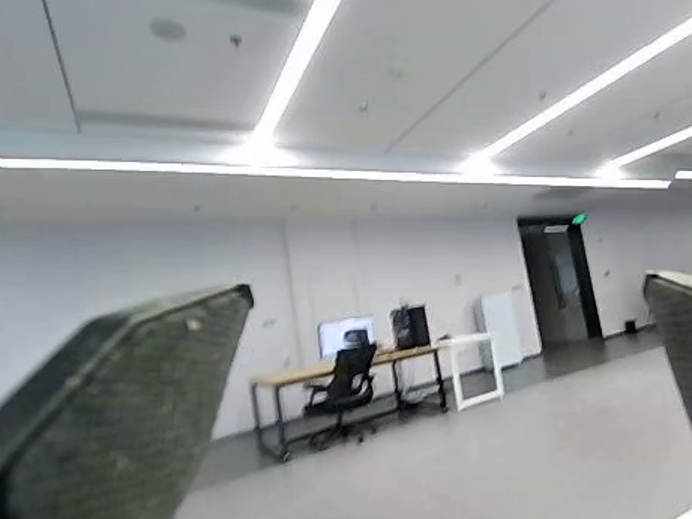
Q1. Estimate how far from the lens the point at (180, 419) is. (in centimeters)
A1. 7.3 centimeters.

Q2. Length of the straight line joining the point at (138, 425) and the point at (685, 333), in centimeters?
A2. Close to 8.6 centimeters.

Q3. Roughly how far is the point at (194, 446) from the point at (132, 372) in the actual scene, in centimeters?
A3. approx 1.8 centimeters

Q4. What's the distance to the point at (194, 446) from the camera position, in centimeters?
A4. Estimated at 7.5 centimeters.

Q5. Could you work out the distance between the point at (149, 509) and the point at (180, 419), in centimeters?
A5. Straight line: 1.2 centimeters.

Q6. Where along the depth axis is the point at (92, 327), counting from the camera, in centimeters?
A6. I'd estimate 6.8 centimeters.

Q7. How far away from the viewer does the point at (138, 425) sit, in centimeters?
A7. Around 6.5 centimeters.

